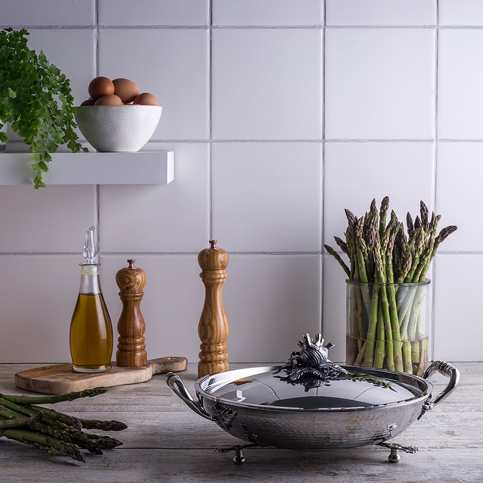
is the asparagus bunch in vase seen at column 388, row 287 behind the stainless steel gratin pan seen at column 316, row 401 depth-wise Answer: yes
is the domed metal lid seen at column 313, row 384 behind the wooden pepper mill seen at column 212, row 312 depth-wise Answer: no
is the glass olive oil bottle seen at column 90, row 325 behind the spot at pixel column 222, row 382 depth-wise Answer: yes
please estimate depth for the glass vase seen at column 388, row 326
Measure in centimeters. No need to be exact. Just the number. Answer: 144
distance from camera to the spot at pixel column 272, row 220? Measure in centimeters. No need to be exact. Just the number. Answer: 161
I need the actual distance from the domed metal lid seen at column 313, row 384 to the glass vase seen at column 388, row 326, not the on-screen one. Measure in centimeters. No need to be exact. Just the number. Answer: 32
